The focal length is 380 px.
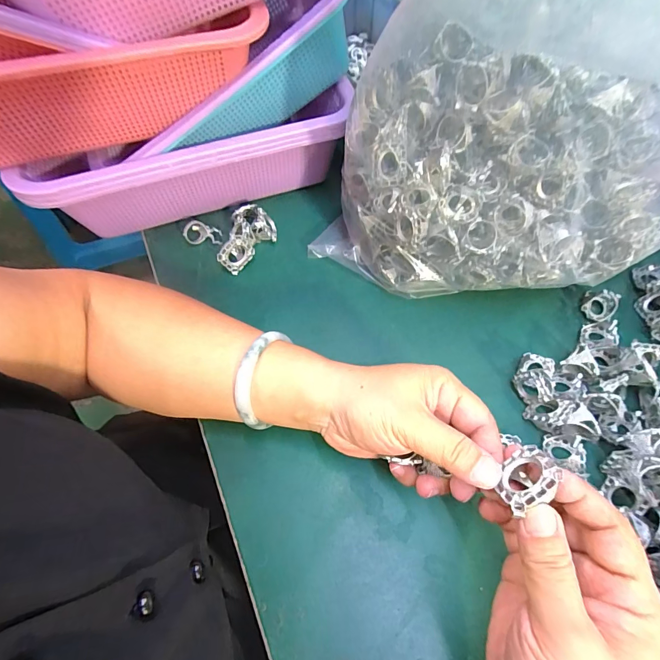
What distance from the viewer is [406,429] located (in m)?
0.202

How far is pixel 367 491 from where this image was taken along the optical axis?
268 mm

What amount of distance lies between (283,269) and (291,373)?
15.2cm

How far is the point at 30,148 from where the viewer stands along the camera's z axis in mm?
293

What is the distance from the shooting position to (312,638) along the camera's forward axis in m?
0.226

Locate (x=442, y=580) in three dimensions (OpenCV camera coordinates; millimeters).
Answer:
(73, 163, 240)

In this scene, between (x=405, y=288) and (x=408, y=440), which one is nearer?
(x=408, y=440)

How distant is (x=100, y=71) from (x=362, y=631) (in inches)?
15.46

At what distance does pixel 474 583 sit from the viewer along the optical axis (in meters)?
0.239

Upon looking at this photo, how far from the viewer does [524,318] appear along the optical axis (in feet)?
1.115

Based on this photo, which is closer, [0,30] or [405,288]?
[0,30]

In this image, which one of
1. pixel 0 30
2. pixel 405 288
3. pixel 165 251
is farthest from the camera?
pixel 165 251

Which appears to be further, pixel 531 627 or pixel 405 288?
pixel 405 288

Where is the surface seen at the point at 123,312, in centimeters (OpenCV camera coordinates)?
(-14.0, -1.2, 25.9)

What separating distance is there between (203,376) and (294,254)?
16.7 centimetres

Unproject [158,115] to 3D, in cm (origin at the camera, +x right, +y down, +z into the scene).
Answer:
(-13.5, -16.9, 30.3)

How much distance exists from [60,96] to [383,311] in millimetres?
282

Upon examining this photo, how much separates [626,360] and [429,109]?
0.243 meters

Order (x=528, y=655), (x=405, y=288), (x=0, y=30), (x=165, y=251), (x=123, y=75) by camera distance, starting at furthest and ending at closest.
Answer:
(x=165, y=251)
(x=405, y=288)
(x=123, y=75)
(x=0, y=30)
(x=528, y=655)

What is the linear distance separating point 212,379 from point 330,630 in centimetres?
17.2

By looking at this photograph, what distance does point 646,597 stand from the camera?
0.515 feet

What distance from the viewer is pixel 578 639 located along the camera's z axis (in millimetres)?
148

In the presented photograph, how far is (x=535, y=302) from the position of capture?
348 mm
